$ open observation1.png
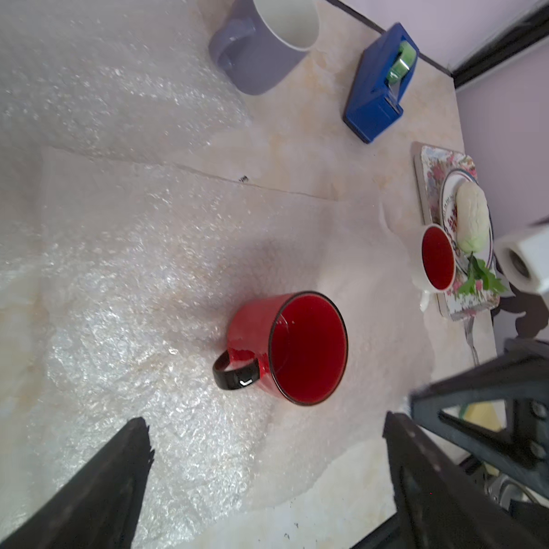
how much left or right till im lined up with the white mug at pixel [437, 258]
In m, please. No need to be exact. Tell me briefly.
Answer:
Probably 0.24m to the right.
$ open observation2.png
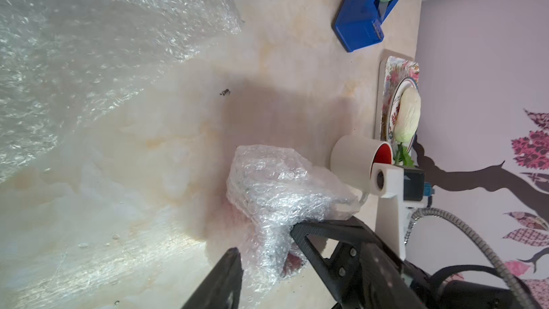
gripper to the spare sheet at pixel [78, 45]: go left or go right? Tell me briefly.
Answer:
The spare sheet at pixel [78, 45]? left.
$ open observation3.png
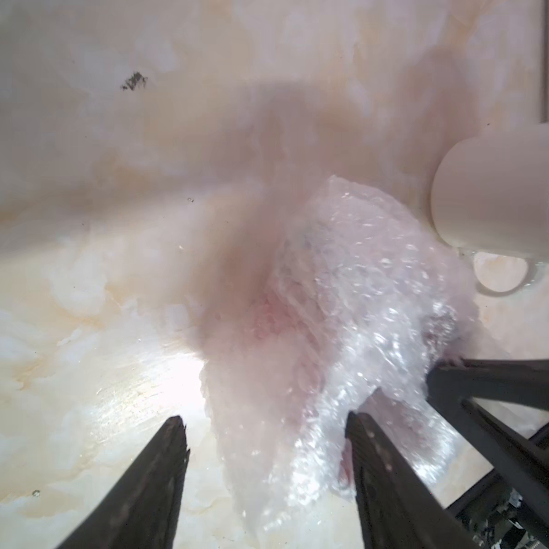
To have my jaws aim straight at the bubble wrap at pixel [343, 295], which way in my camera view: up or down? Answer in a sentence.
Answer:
It's up.
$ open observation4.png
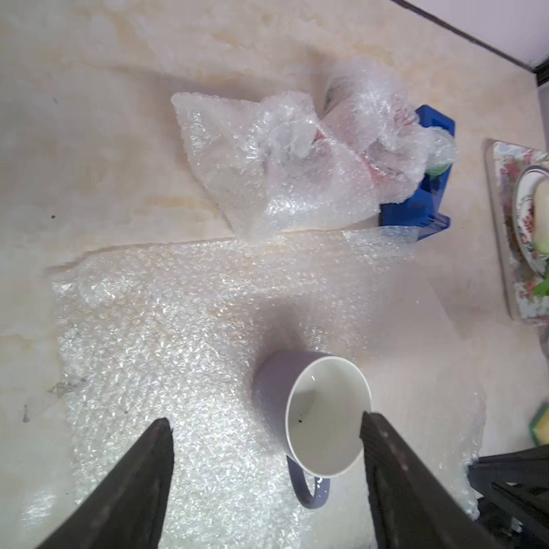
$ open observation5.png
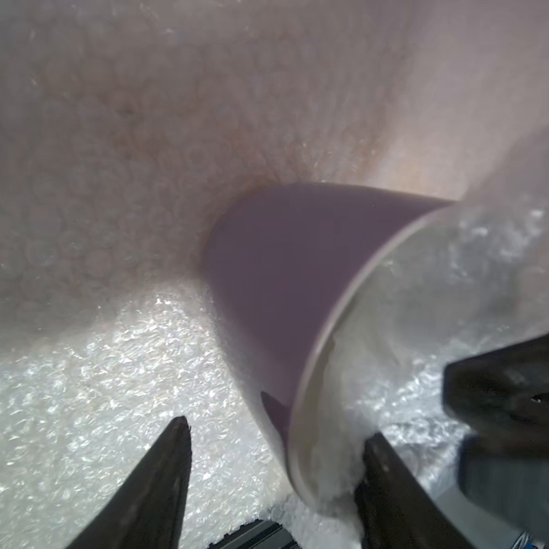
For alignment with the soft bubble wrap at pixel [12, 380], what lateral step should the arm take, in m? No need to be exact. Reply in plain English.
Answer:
For the soft bubble wrap at pixel [12, 380]: 0.09m to the left.
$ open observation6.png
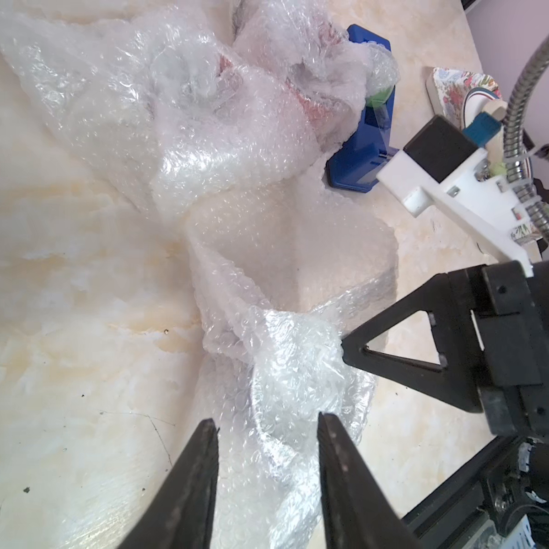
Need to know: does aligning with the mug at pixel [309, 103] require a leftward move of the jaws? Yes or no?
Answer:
no
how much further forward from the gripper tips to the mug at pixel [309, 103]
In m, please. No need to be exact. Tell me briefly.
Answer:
0.21m.
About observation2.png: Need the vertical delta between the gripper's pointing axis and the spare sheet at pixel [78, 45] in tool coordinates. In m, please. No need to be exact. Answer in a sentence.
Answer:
It's 0.07m up.
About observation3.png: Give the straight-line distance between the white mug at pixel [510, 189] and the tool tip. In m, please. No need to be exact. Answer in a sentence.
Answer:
That's about 0.21m.
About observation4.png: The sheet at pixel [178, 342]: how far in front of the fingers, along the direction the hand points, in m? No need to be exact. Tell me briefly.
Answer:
0.17m forward.
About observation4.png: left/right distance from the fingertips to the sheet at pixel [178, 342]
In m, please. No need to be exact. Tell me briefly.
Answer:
Roughly 0.08m to the left.
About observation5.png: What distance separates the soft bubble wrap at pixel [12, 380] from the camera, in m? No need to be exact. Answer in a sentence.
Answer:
The soft bubble wrap at pixel [12, 380] sits about 0.12m away.
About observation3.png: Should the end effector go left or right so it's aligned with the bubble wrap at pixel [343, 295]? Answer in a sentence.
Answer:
The answer is right.
